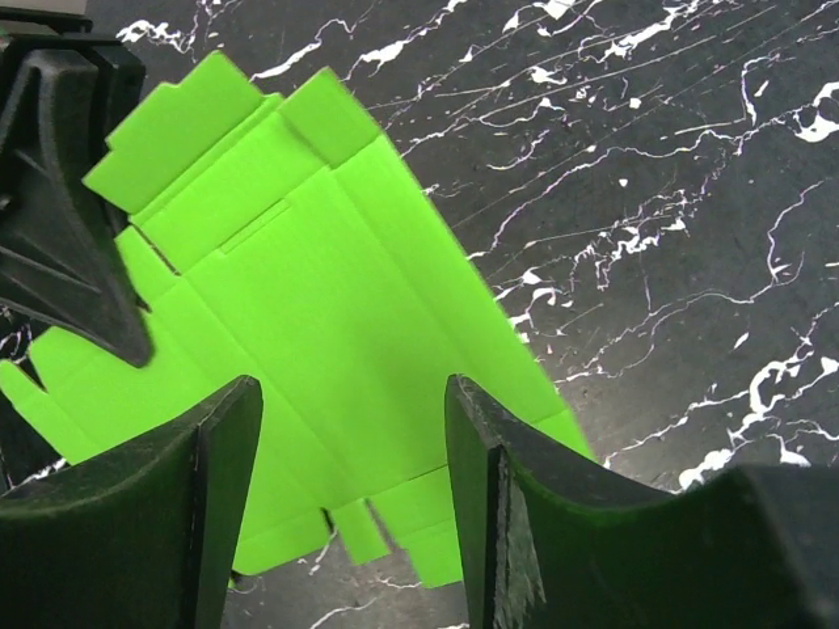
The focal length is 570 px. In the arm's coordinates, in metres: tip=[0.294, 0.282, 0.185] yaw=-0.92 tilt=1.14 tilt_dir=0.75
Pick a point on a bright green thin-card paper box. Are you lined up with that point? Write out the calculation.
Bright green thin-card paper box: at (310, 287)
Spot straight below the gripper: (404, 415)
Gap right in the image ≈ -0.029 m
Gap up in the image ≈ 0.046 m
Image right, in the arm's axes = (cos(yaw), sin(yaw)) = (cos(-0.92), sin(-0.92)) = (0.606, -0.796)
Image up, in the arm's axes = (-sin(yaw), cos(yaw)) = (0.796, 0.606)
Move = gap right · image right + gap up · image up = -0.029 · (0.606, -0.796) + 0.046 · (0.796, 0.606) = (0.019, 0.051) m
New position = tip + move = (0.294, 0.282) + (0.019, 0.051) = (0.313, 0.333) m
Distance to move = √(0.019² + 0.051²) = 0.054 m
Lined up (within 0.02 m)? 0.054 ≥ 0.02, so no
